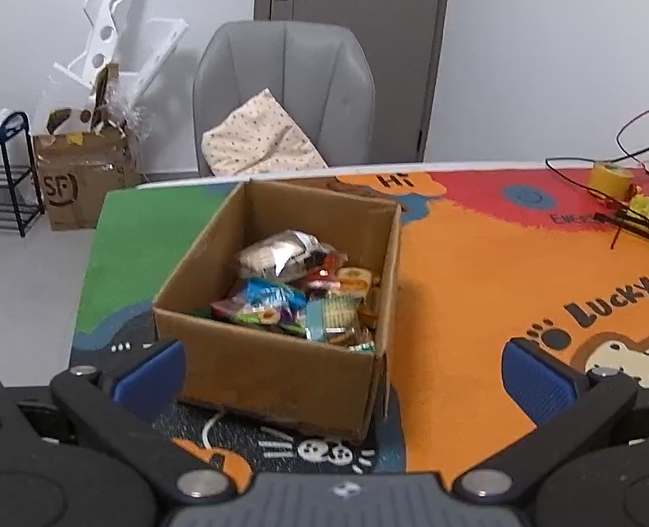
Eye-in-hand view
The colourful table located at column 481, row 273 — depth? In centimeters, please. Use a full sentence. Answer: Measured from the camera, the colourful table located at column 481, row 273 is 55.5cm away.
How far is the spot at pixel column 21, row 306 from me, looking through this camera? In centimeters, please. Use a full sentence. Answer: The spot at pixel column 21, row 306 has a depth from the camera of 149.2cm.
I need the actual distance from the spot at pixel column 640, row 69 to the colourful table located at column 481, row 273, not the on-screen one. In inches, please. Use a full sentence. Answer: The direct distance between the spot at pixel column 640, row 69 and the colourful table located at column 481, row 273 works out to 38.7in.
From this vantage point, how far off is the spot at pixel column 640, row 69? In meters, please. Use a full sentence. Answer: The distance between the lens and the spot at pixel column 640, row 69 is 1.039m.
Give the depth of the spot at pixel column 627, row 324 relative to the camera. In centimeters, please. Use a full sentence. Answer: The distance between the lens and the spot at pixel column 627, row 324 is 48.2cm.
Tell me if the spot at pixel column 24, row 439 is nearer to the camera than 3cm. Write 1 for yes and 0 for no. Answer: 0
